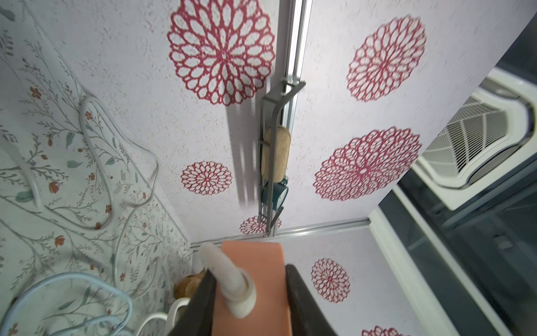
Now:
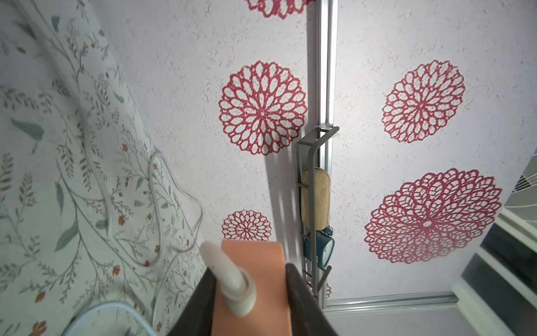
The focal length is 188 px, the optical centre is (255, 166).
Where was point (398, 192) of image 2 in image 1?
[346, 146]
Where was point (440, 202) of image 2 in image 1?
[377, 154]
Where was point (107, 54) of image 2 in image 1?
out of view
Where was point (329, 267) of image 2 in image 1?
[281, 207]
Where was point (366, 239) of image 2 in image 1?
[314, 184]
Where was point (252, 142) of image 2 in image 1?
[211, 90]
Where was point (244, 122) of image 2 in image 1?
[202, 64]
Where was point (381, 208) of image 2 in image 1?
[330, 159]
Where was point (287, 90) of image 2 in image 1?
[254, 29]
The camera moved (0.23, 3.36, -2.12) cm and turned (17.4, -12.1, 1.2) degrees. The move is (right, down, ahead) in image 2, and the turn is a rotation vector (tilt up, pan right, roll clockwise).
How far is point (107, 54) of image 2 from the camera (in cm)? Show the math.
Match in image 1: out of view, so can't triangulate
Estimated depth ~ 33.4 cm
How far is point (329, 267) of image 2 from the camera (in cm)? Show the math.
Match in image 1: (281, 207)
Lens distortion: small, but non-square pixels can throw off triangulation
Estimated depth ~ 64.8 cm
